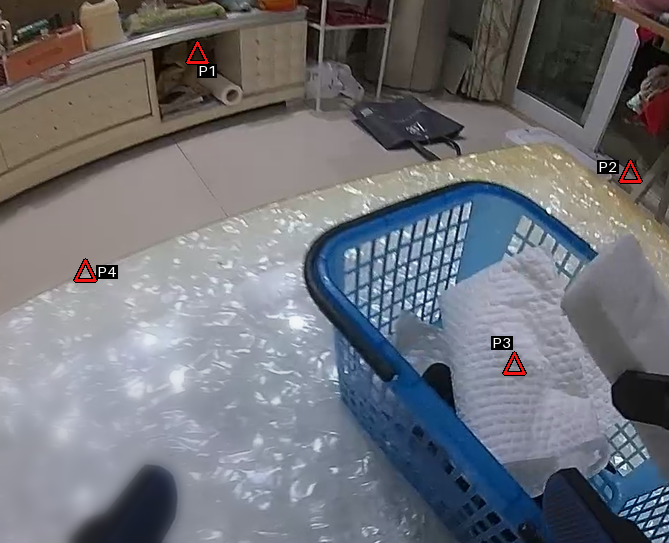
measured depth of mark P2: 1656 mm.
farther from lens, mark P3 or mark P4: Mark P4.
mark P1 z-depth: 1575 mm.
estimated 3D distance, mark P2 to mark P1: 1956 mm.
